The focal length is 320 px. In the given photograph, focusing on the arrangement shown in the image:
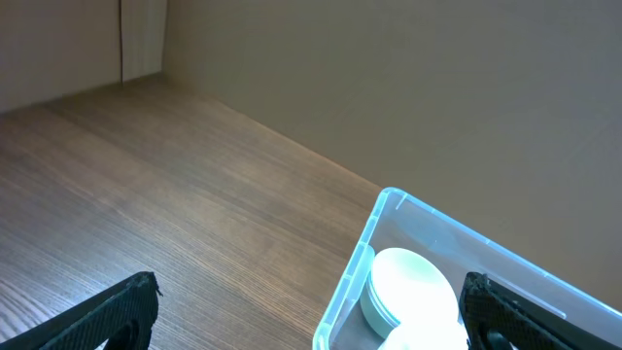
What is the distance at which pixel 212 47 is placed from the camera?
26.59 inches

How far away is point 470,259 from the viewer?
1.403ft

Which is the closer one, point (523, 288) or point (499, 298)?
point (499, 298)

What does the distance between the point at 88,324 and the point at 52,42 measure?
0.629 metres

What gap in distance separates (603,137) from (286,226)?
1.691 ft

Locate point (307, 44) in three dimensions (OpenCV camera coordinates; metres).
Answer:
(-0.008, -0.250, 0.596)

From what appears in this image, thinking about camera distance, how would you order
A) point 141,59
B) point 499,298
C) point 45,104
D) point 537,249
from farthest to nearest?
point 141,59, point 537,249, point 45,104, point 499,298

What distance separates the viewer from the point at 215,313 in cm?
36.0

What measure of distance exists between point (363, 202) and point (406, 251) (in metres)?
0.192

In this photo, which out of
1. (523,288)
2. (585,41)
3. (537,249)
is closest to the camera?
(523,288)

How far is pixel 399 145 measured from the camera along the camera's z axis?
619mm

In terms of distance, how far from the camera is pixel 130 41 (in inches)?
25.29

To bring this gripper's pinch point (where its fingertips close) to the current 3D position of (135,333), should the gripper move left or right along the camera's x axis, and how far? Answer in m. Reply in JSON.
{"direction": "left", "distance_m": 0.046}

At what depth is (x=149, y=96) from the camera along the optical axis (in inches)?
25.79

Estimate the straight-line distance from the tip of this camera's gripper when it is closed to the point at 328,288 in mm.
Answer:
364

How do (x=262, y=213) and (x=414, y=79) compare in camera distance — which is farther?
(x=414, y=79)

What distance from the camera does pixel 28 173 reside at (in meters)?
0.421

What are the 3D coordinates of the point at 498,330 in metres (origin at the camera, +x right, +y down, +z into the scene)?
(0.047, 0.038, 0.078)

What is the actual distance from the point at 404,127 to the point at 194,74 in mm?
485

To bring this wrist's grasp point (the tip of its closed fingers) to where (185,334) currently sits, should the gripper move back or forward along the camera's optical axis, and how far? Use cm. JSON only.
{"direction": "forward", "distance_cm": 23.7}

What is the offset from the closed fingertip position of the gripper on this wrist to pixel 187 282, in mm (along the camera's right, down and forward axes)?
(-149, 94, 282)

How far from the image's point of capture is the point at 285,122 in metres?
0.693

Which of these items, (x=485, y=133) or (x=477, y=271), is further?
(x=485, y=133)

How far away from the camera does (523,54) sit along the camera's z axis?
479 millimetres

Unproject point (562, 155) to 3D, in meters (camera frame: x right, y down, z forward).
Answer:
(0.417, -0.035, 0.520)

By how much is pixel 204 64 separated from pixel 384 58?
1.304 ft

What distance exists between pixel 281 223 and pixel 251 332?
0.595 feet
